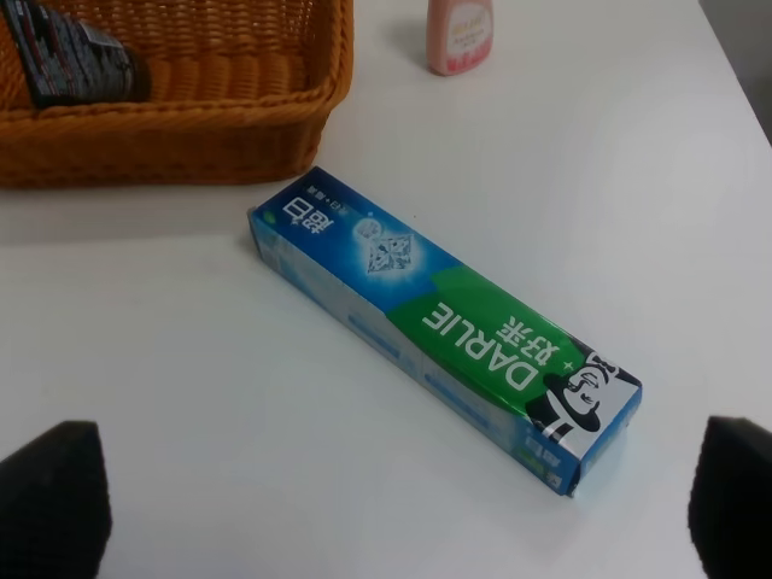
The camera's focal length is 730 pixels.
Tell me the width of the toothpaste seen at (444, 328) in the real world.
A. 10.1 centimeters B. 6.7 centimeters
B.
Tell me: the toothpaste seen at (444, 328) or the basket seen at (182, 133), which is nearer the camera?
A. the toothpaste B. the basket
A.
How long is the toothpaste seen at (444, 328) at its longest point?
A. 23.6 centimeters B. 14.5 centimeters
A.
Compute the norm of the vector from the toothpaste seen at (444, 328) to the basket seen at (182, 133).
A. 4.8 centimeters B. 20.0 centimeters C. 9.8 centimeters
B.
